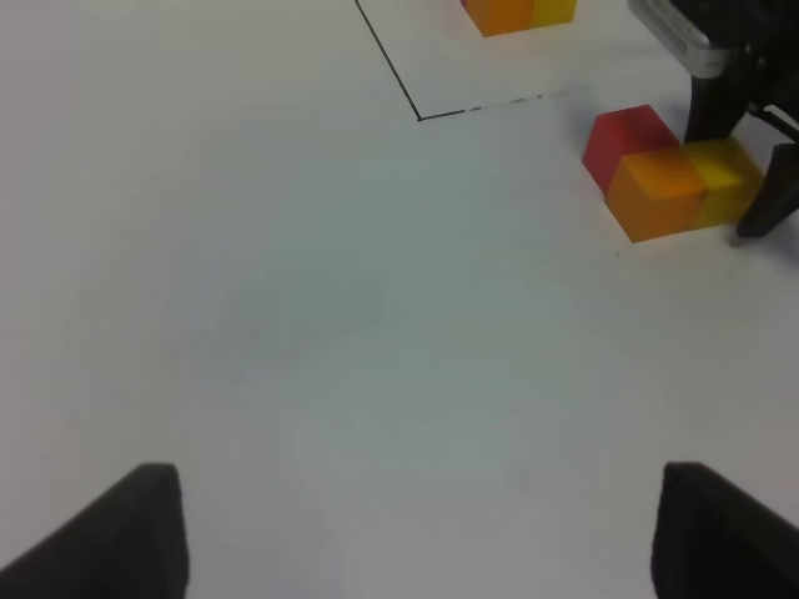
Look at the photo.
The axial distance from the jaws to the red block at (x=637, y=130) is 379mm.
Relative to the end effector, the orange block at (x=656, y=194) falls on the right.
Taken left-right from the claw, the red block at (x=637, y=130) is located 143mm to the right.
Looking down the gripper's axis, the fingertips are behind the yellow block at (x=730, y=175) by 342mm.
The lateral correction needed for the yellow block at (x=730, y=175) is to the right.
